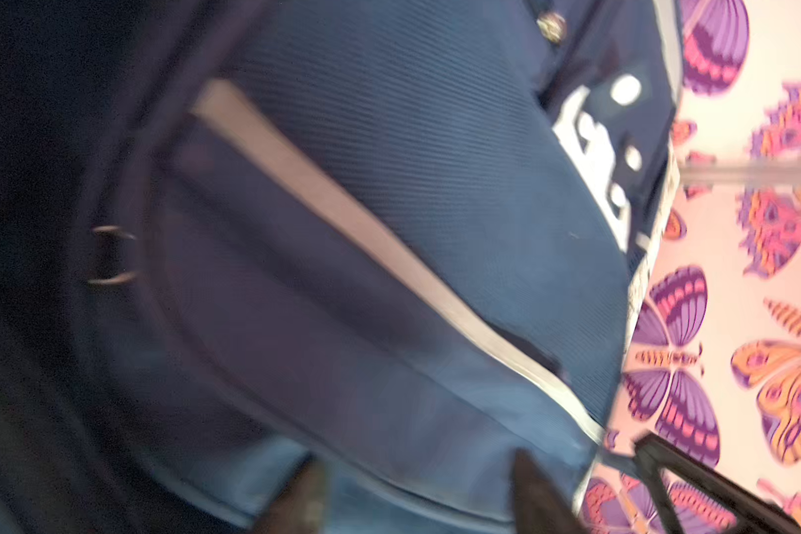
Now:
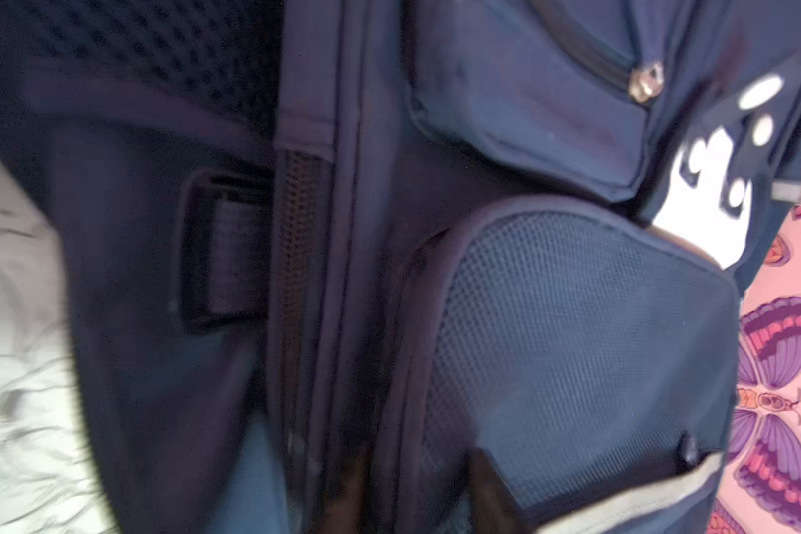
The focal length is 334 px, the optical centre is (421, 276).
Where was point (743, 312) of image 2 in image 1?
[653, 282]
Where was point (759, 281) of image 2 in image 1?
[664, 255]
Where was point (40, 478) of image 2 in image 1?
out of view
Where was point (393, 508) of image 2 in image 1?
moved
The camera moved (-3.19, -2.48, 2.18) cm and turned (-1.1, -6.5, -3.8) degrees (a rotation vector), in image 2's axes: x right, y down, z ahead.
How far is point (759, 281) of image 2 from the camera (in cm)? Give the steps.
Match in image 1: (664, 255)
Lens distortion: small
With the camera's turn undone = (664, 255) rotated by (1.1, 6.5, 3.8) degrees = (729, 265)
Disparity in x = 729 − 759 = -30 px
Pixels from centre = 729 − 421 = 308 px
Depth = (focal length × move right − pixels from centre × move ahead) / disparity = (334 × (-3.19) − 308 × 2.18) / (-30) = (-1065.46 − 671.44) / (-30) = -1736.9 / (-30) = 57.9 cm
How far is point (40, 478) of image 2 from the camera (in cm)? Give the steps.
Match in image 1: out of view, so can't triangulate
Depth by eye ≈ 9.3 cm
